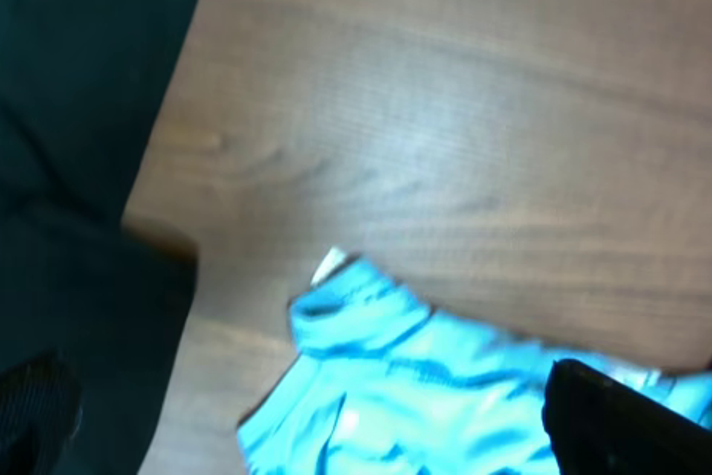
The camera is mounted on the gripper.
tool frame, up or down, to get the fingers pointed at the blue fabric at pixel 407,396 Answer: down
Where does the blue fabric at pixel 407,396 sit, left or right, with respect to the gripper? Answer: right
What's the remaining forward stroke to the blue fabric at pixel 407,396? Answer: 178 mm
